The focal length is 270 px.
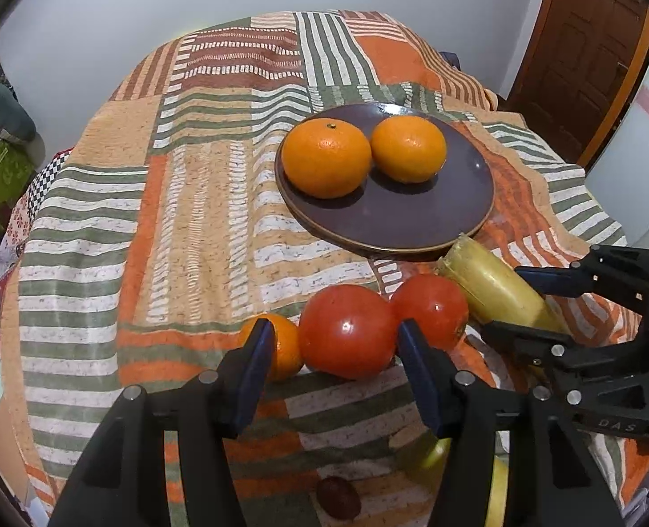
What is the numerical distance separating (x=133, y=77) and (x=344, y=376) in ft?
1.46

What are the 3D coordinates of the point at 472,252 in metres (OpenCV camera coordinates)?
(0.086, -0.006, 0.144)

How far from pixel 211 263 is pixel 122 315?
0.08 m

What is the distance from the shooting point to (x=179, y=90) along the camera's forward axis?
0.26 m

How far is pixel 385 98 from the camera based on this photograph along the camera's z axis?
312mm

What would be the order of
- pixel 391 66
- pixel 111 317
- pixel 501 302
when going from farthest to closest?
pixel 391 66 → pixel 111 317 → pixel 501 302

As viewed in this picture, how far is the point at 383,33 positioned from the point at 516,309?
0.55 m

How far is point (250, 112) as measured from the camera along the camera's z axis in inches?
10.94

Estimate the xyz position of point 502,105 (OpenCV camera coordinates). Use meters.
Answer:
(1.428, -1.274, 1.583)

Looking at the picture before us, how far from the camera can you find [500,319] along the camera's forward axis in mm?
132

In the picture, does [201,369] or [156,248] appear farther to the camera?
[156,248]

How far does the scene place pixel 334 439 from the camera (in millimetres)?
122

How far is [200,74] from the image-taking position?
26.7 cm

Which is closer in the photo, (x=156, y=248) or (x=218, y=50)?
(x=156, y=248)

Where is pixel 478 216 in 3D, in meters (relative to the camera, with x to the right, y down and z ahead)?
(0.119, -0.036, 0.186)

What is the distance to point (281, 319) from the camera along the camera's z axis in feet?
0.47

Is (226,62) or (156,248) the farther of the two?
(226,62)

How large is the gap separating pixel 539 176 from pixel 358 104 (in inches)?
8.55

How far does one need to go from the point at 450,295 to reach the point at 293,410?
0.10 meters

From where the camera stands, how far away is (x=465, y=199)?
202mm

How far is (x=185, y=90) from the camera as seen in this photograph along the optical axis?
26.1 centimetres

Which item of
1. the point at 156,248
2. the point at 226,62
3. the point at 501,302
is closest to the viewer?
the point at 501,302
